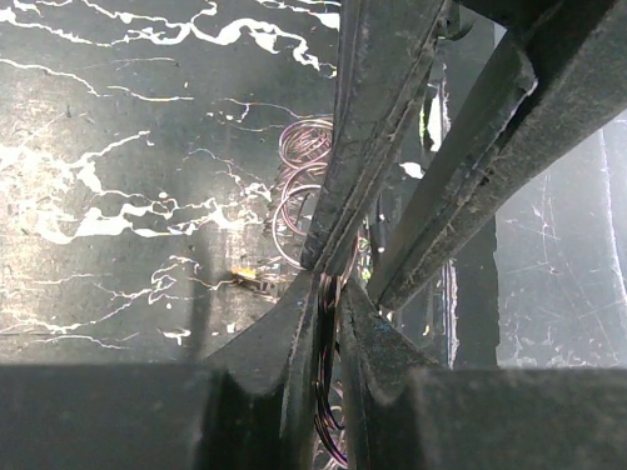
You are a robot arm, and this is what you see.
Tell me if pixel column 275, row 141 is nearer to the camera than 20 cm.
nope
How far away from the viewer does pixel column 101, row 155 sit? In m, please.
0.312 m
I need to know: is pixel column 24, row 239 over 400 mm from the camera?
nope
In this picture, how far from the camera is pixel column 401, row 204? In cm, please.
39.9 cm
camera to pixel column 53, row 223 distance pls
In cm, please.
29.8 cm
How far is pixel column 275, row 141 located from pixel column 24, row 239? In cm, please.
17.2 cm
